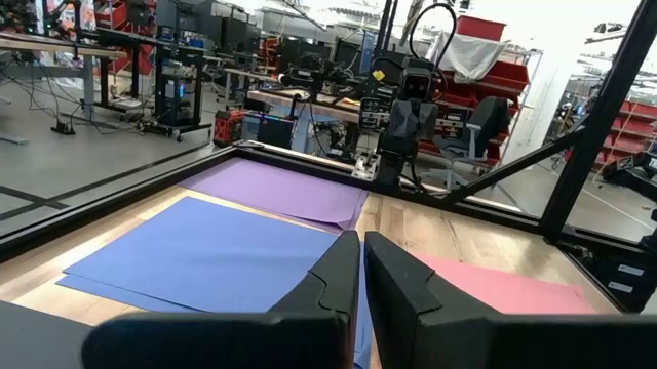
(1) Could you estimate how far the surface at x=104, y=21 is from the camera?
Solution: Measured from the camera, the surface at x=104, y=21 is 372.1 cm away.
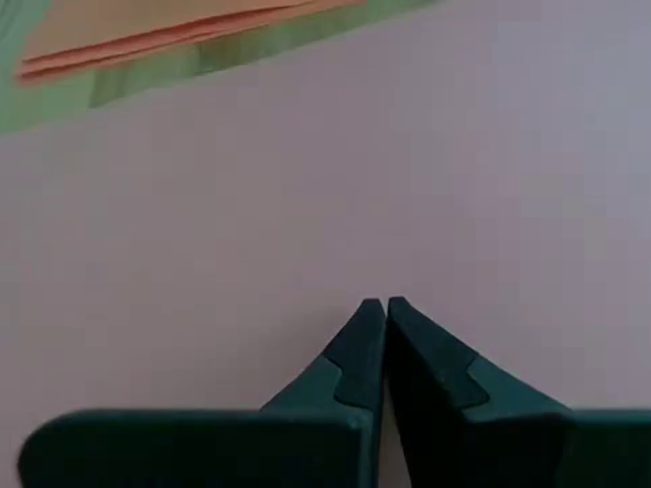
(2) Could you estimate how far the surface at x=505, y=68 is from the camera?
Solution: Measured from the camera, the surface at x=505, y=68 is 14.2 cm away.
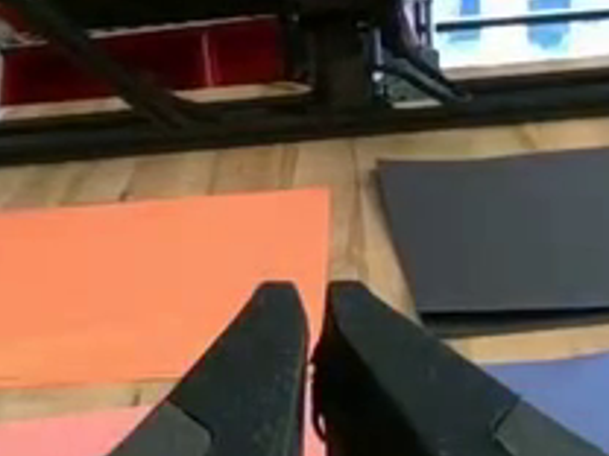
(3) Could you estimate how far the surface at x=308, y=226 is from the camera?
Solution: Measured from the camera, the surface at x=308, y=226 is 59.8 cm away.
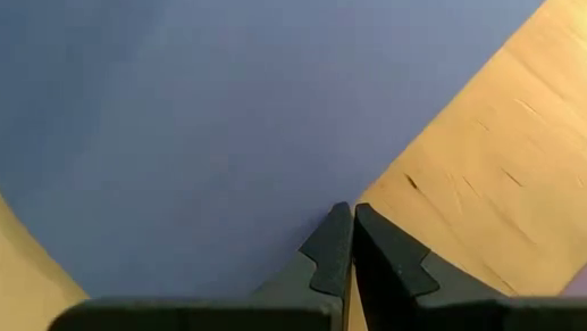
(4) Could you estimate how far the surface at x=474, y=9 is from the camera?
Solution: Measured from the camera, the surface at x=474, y=9 is 12.0 cm away.
